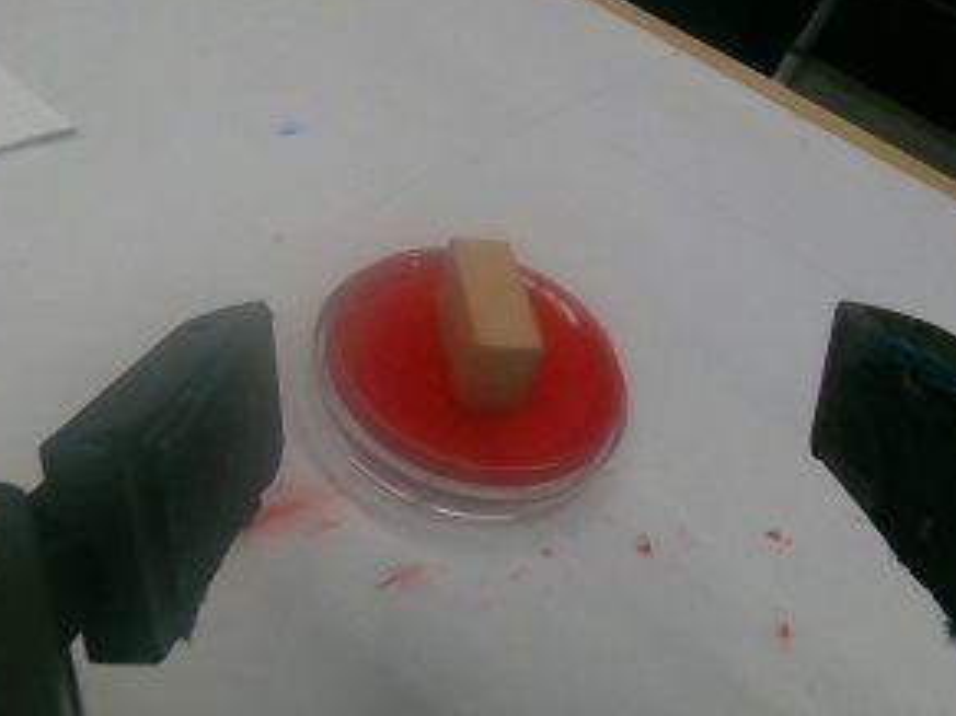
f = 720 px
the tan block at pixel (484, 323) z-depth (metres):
0.15
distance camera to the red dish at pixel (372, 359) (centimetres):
16
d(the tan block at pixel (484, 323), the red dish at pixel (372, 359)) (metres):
0.03
